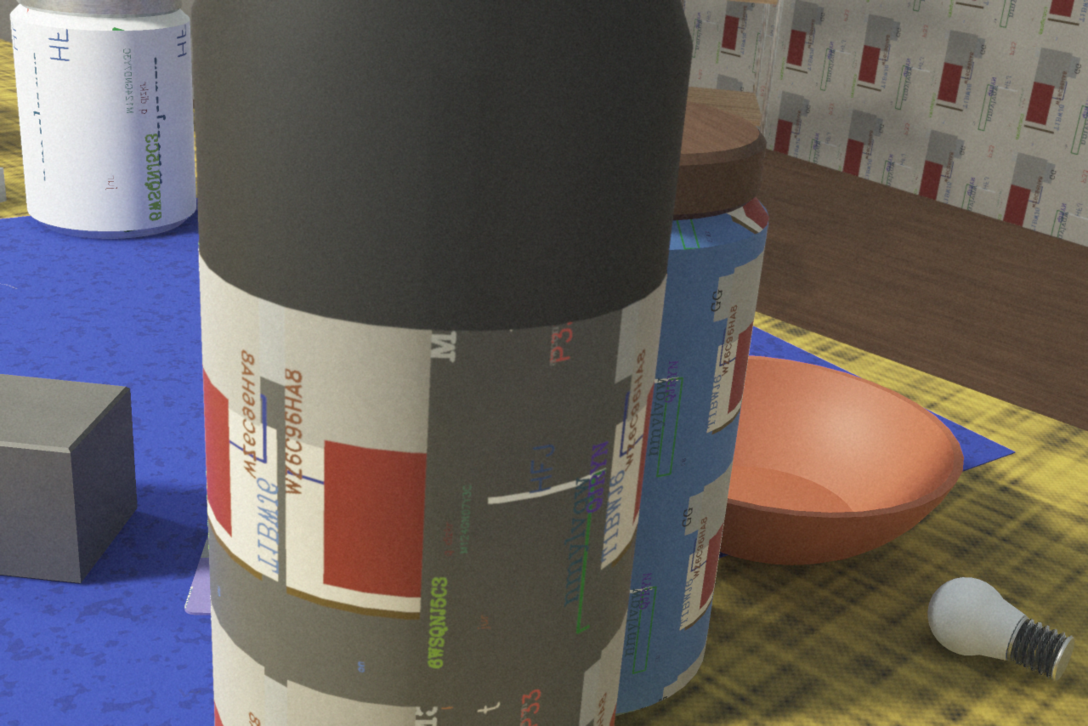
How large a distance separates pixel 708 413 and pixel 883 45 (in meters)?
3.455

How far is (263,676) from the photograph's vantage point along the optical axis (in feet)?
0.682

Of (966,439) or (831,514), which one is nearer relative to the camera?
(831,514)

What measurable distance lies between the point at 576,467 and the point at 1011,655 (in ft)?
0.720

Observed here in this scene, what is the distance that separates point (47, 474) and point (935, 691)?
25.6 cm

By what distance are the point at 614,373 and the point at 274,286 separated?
5.2 centimetres

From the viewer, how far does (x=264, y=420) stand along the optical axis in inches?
7.44

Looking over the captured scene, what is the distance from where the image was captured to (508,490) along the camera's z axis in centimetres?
18.9

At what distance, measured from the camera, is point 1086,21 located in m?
3.068

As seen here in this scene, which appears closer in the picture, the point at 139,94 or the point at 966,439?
the point at 966,439

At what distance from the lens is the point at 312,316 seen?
0.584 ft

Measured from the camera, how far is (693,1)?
13.213ft

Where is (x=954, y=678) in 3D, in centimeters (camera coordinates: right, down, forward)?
(11.7, 9.0, 36.3)

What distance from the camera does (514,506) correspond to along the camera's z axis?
0.624 feet

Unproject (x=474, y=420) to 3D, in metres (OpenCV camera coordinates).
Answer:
(-0.010, 0.008, 0.182)

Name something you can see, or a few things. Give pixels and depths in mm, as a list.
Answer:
- bulb [994, 628]: 360 mm

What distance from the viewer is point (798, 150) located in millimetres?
3821

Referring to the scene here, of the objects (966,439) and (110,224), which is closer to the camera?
(966,439)
